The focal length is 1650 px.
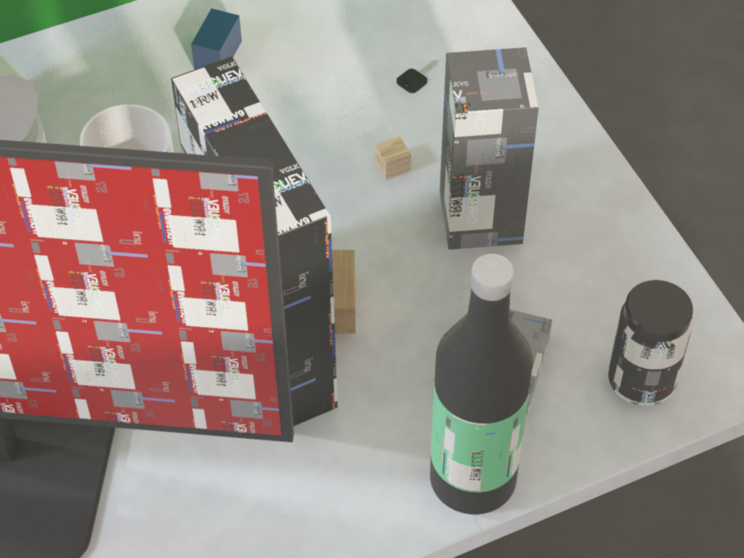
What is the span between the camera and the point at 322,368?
1414 millimetres

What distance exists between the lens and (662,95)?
2.62 meters

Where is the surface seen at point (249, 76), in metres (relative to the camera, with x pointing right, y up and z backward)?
(-0.127, 0.211, -1.717)

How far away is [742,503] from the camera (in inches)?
86.08

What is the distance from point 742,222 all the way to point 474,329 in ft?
4.35

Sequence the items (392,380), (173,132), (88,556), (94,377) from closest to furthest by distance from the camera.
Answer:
(94,377) < (88,556) < (392,380) < (173,132)

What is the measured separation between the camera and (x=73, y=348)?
1258 millimetres

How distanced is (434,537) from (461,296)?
25.3 cm

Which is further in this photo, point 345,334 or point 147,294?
point 345,334

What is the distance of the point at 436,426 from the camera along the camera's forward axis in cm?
134.3

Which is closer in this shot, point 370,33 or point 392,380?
point 392,380

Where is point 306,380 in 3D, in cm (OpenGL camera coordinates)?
(-5.6, -8.7, -141.7)

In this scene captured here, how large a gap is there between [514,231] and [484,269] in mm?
380

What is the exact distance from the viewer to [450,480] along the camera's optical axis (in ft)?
4.53

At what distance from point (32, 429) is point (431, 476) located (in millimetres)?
354

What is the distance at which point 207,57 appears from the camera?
1.70 m

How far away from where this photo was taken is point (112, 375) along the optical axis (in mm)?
1284
